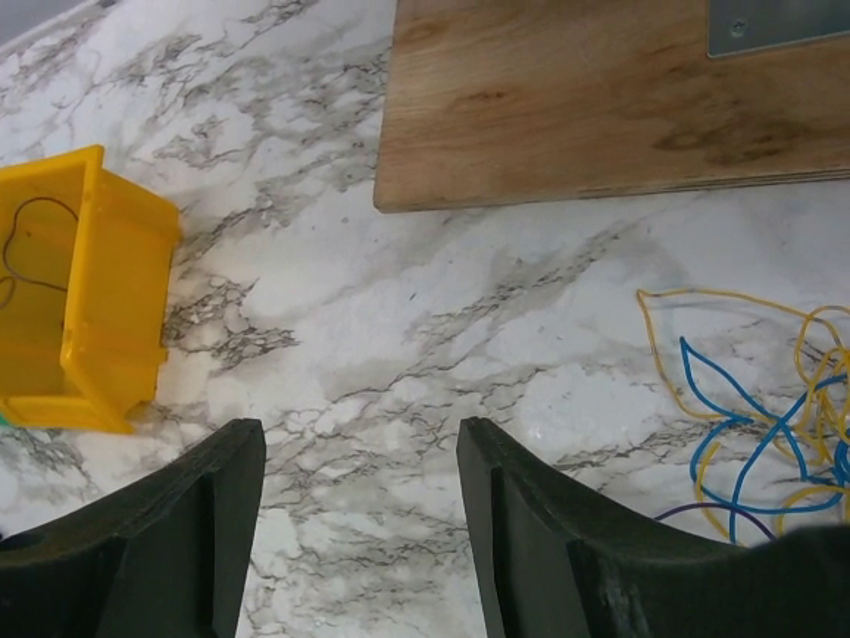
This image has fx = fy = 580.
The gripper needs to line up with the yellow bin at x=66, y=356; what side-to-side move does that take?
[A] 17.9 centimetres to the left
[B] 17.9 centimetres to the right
A
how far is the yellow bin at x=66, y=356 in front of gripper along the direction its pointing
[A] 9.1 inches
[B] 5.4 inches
B
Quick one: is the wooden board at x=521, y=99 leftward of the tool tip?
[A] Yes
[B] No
B
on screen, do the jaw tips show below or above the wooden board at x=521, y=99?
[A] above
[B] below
B
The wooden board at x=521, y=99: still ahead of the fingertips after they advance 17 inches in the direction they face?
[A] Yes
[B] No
B
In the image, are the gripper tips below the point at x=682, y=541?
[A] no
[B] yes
A
